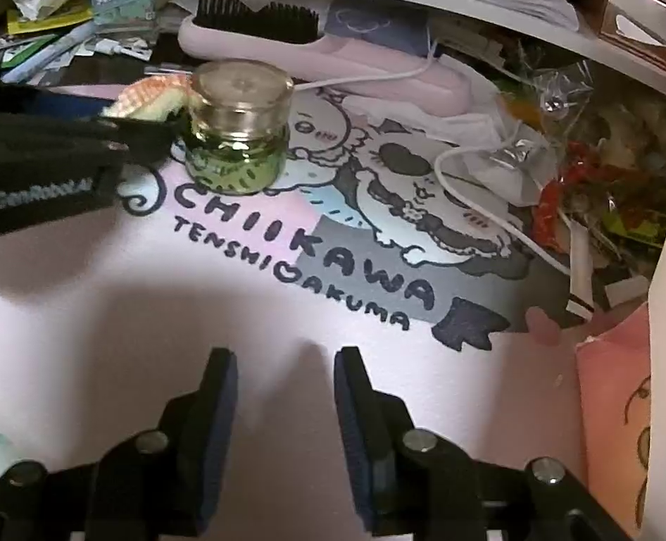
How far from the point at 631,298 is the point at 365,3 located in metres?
0.27

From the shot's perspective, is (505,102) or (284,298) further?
(505,102)

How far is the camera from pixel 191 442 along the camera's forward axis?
0.248 feet

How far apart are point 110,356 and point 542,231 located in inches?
8.43

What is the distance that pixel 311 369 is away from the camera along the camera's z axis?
0.14 metres

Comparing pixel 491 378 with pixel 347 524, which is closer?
pixel 347 524

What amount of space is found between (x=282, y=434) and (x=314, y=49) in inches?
8.39

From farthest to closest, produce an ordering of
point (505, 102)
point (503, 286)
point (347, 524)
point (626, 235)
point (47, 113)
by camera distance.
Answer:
1. point (505, 102)
2. point (626, 235)
3. point (503, 286)
4. point (47, 113)
5. point (347, 524)

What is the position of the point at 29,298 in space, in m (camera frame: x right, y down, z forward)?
(-0.113, 0.012, 0.133)

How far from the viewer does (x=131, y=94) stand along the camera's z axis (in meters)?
0.16

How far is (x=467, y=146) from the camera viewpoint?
0.788ft

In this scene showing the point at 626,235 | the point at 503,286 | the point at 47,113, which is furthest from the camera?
the point at 626,235

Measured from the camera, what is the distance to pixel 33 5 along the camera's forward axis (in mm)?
215

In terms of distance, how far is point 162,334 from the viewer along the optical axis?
14.0 centimetres

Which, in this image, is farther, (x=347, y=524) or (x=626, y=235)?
(x=626, y=235)

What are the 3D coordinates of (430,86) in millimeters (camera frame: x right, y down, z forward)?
(62, -111, 242)

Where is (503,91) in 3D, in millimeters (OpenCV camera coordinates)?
(126, -126, 275)

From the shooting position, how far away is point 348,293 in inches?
6.60

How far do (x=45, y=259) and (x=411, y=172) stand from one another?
18.2 cm

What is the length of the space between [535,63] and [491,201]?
0.425ft

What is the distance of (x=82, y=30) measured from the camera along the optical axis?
0.784 ft

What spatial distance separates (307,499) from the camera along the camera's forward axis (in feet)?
0.39

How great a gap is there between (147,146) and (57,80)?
13.7cm
